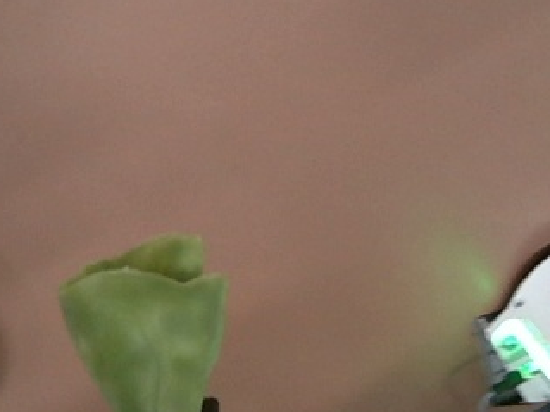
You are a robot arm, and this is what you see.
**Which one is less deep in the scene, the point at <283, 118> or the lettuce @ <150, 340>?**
I'd say the lettuce @ <150, 340>.

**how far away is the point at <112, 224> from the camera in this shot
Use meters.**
That's 0.463 m.

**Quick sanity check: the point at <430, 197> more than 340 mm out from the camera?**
yes

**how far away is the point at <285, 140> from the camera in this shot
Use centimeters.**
46.8 cm or so.

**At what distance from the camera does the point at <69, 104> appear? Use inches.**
15.9 in from the camera.

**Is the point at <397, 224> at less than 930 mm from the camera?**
yes

